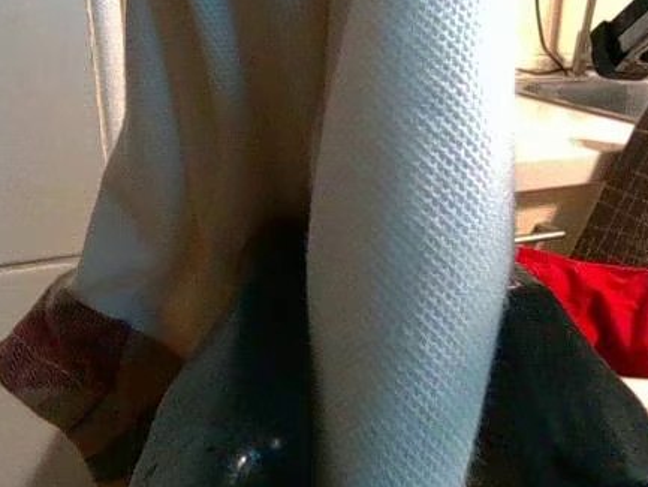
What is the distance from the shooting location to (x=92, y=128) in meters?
0.253

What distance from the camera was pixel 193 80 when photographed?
3.15 inches

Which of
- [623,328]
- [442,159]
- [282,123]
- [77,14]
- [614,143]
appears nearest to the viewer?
[442,159]

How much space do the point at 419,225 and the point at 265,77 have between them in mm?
32

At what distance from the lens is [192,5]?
72 mm

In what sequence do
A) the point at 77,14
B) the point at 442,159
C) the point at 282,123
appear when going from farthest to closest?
the point at 77,14 > the point at 282,123 > the point at 442,159

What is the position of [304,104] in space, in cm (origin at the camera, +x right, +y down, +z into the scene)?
(-0.2, -1.7, 7.4)

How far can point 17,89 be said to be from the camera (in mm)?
237

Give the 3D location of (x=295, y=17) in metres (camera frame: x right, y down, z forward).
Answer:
(-0.003, -0.026, 0.067)

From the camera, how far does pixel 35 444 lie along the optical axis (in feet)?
1.003

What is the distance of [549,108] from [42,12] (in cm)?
74.8

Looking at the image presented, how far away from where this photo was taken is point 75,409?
0.113 m

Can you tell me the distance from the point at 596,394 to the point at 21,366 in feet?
0.314

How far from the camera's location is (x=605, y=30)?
4.88 inches

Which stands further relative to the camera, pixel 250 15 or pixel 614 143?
pixel 614 143

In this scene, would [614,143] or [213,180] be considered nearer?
[213,180]

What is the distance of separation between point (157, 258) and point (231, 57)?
1.57 inches

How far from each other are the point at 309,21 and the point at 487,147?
0.086ft

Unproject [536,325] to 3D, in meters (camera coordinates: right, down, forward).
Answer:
(0.024, 0.009, 0.069)

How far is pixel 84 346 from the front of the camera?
0.110 m

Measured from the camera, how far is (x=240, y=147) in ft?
0.271

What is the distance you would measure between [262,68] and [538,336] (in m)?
0.045

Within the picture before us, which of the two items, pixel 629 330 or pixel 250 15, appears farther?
pixel 629 330
